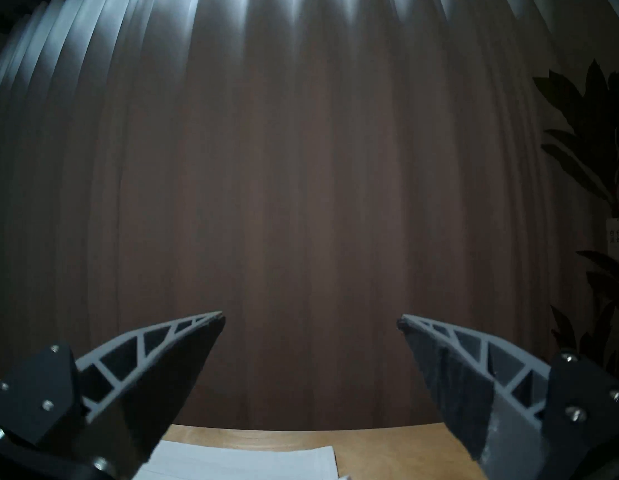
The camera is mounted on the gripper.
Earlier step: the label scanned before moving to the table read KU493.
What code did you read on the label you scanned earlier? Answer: KU493
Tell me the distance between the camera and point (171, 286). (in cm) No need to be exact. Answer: About 89 centimeters
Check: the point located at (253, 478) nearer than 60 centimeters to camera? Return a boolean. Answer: True
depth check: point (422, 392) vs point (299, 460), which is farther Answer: Point (422, 392)
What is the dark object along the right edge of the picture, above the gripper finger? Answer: A leafy plant
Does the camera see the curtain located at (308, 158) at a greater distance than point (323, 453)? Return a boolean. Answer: True
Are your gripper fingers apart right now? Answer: Yes, they're apart.
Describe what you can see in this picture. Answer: Two open gripper fingers reach over a light wooden surface with a white, flat item on it, in front of a dim, pleated curtain with a dark leafy plant at the right.
